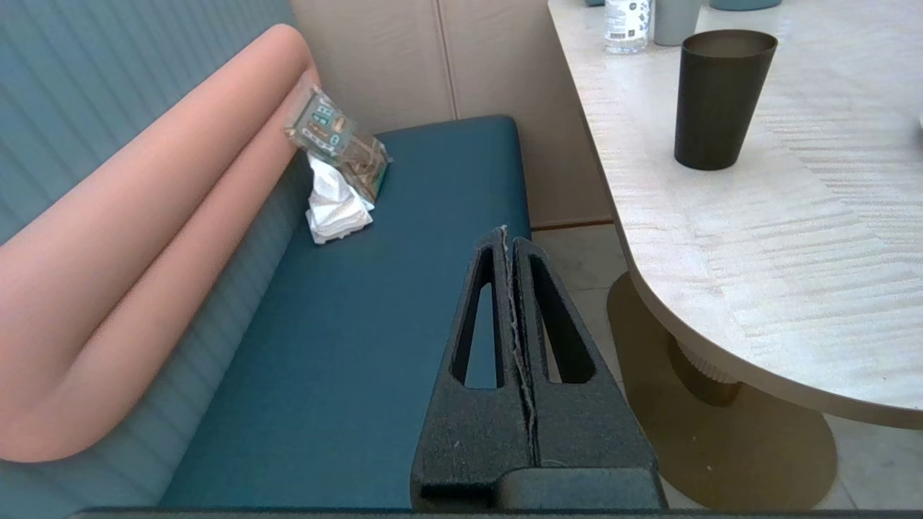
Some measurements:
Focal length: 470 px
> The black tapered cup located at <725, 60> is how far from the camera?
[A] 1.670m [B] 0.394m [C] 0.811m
B
